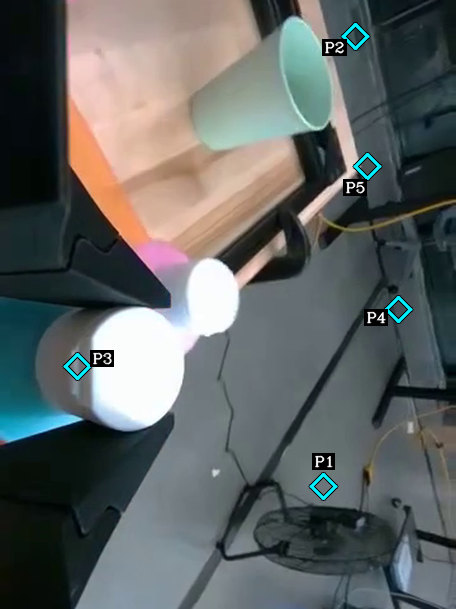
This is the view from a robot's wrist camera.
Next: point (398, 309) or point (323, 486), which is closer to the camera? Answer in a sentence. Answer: The closer one is point (323, 486).
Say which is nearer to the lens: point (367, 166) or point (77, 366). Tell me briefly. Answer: Point (77, 366), by the look of it.
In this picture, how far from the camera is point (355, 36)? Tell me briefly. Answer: Roughly 2.83 meters.
